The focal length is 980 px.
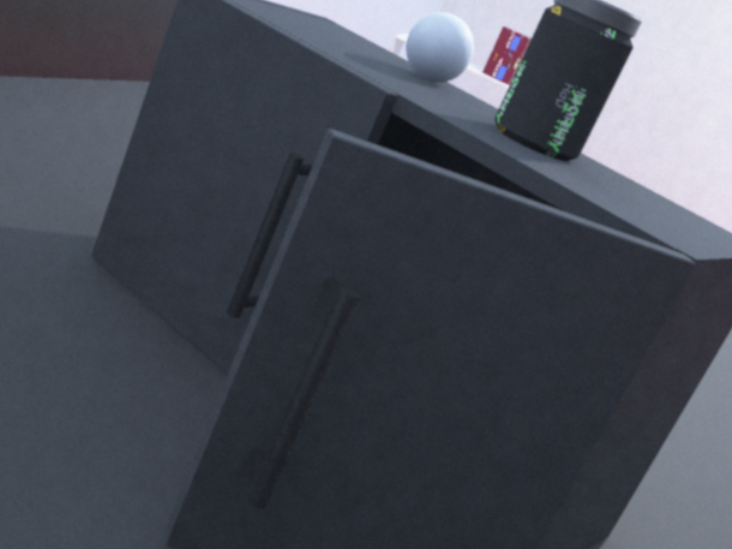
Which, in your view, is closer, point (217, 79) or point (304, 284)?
point (304, 284)

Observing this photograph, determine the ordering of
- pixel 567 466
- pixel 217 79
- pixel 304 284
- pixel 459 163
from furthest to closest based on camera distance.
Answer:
pixel 459 163
pixel 217 79
pixel 567 466
pixel 304 284

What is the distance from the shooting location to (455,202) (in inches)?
19.95

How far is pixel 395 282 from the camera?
20.42 inches

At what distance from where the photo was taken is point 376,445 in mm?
560

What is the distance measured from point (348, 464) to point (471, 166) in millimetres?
372

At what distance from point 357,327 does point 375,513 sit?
12.7cm

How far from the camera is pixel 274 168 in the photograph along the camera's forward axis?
29.05 inches

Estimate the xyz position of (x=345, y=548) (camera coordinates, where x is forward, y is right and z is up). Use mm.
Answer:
(587, -13, -165)

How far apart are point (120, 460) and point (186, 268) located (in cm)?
21.7

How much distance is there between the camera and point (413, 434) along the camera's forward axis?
0.563m

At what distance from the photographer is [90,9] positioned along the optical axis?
1517mm

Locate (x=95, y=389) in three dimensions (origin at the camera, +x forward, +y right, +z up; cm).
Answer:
(68.1, -18.9, -8.0)

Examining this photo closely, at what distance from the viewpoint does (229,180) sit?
0.766 meters

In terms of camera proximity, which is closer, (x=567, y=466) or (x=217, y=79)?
(x=567, y=466)

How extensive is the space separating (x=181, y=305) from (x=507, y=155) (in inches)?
12.26

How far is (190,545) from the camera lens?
56.2 centimetres
